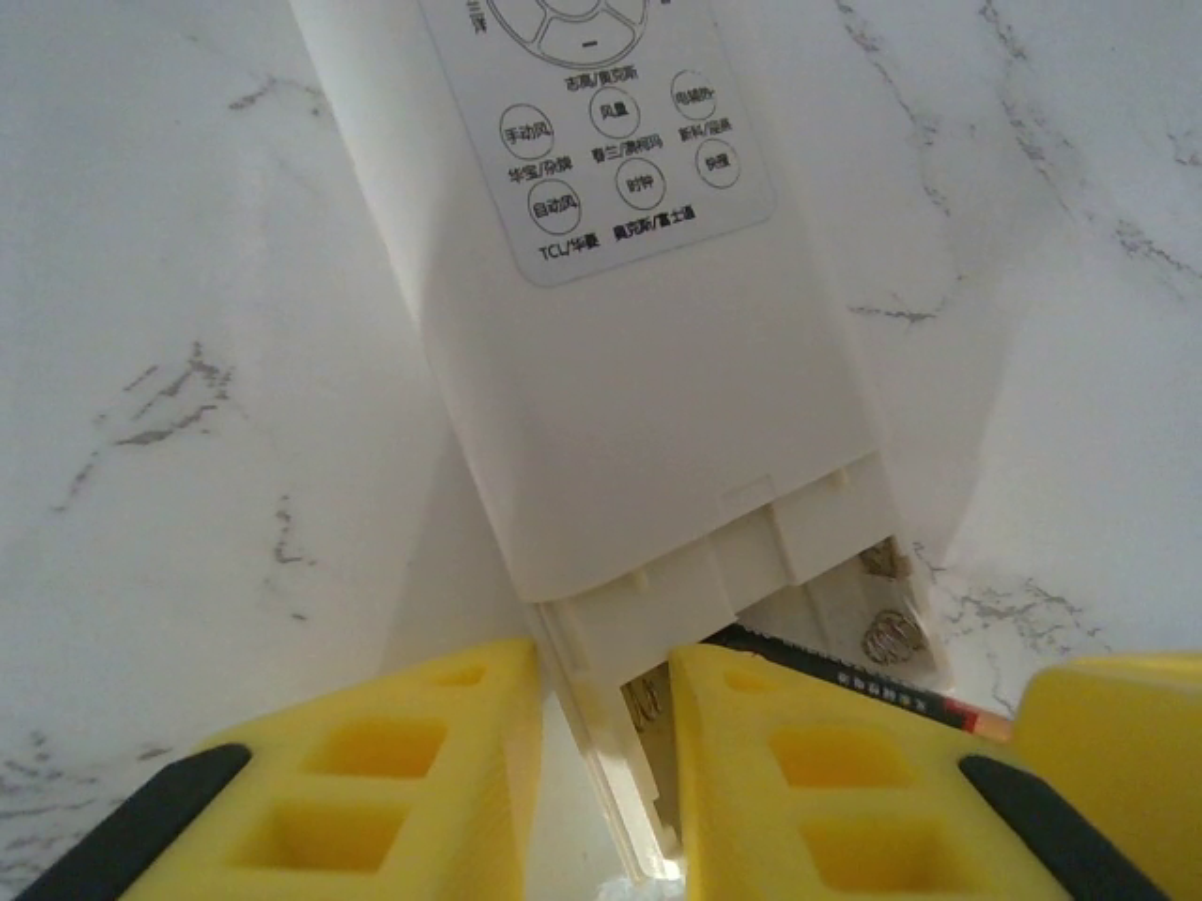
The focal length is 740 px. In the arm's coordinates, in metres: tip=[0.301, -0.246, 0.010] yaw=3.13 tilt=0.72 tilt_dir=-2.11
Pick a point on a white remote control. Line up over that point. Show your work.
White remote control: pixel (620, 376)
Going straight down, the gripper lands at: (605, 676)
Gap right in the image ≈ -0.005 m, after correcting for the viewing angle (in raw pixels, the point is right of the landing spot)
Gap up in the image ≈ 0.036 m
Image right, in the arm's axes = (cos(yaw), sin(yaw)) = (cos(3.13), sin(3.13)) = (-1.000, 0.012)
Image up, in the arm's axes = (-sin(yaw), cos(yaw)) = (-0.012, -1.000)
Move = gap right · image right + gap up · image up = -0.005 · (-1.000, 0.012) + 0.036 · (-0.012, -1.000) = (0.005, -0.036) m
New position = tip + move = (0.301, -0.246) + (0.005, -0.036) = (0.306, -0.282) m
Distance to move = √(0.005² + (-0.036)²) = 0.036 m
Already lined up (within 0.02 m)? 0.036 ≥ 0.02, so no
